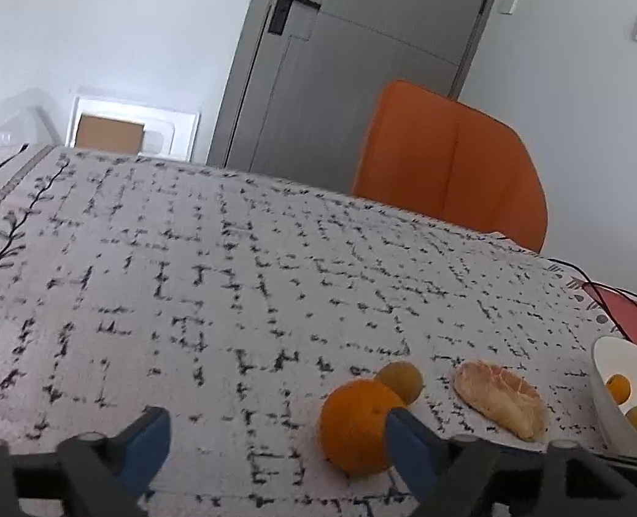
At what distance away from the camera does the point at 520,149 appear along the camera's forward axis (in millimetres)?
892

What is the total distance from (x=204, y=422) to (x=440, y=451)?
11.7 centimetres

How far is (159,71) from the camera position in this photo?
146.1 cm

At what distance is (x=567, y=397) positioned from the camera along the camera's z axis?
30.6 cm

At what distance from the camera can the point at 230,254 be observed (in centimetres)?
32.1

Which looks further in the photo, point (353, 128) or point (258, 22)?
point (353, 128)

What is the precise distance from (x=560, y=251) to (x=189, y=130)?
50.90 inches

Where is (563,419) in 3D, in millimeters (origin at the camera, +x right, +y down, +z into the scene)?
(178, 109, 278)

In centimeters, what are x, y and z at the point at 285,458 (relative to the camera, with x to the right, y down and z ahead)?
(-1.4, 8.6, 18.4)

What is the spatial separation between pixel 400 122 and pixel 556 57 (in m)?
0.913

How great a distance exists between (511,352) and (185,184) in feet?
1.047

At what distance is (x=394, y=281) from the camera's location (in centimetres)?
36.8

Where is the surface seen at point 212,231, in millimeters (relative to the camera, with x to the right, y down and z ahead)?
(-81, -21, 343)

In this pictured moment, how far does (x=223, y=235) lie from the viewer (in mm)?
345

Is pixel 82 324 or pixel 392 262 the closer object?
pixel 82 324

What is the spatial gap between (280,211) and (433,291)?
0.157 metres

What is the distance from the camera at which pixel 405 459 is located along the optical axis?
0.121 metres

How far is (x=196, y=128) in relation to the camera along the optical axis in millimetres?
1576

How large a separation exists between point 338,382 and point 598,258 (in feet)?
3.525

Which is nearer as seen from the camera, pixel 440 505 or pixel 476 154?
pixel 440 505

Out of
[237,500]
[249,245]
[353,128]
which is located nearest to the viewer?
[237,500]

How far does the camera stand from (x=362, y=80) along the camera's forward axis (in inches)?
64.77

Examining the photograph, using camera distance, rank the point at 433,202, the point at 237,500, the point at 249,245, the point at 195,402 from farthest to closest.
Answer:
1. the point at 433,202
2. the point at 249,245
3. the point at 195,402
4. the point at 237,500
